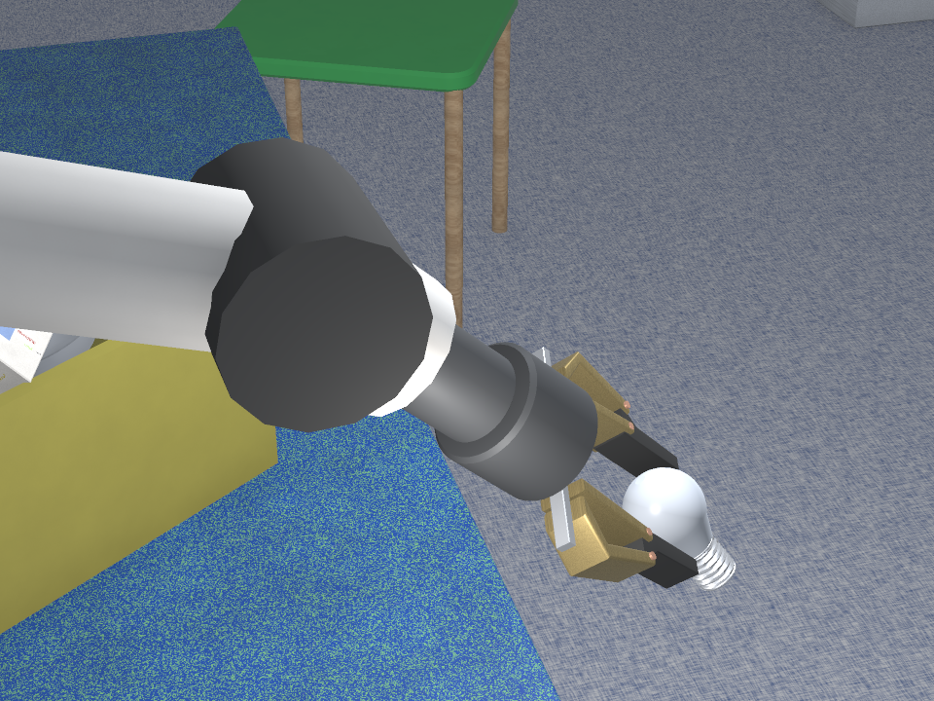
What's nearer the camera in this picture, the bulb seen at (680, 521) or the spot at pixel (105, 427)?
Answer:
That's the bulb seen at (680, 521).
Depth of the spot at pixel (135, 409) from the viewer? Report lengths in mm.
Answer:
Roughly 1142 mm.
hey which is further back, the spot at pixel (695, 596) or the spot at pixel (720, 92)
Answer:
The spot at pixel (720, 92) sits farther back.
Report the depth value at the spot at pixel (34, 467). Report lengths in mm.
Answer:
1087 mm, roughly.
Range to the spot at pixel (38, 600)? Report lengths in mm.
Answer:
Around 1133 mm.
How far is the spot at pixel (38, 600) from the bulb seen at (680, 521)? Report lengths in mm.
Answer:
Approximately 472 mm.
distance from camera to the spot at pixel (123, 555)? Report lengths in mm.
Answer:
About 1184 mm.
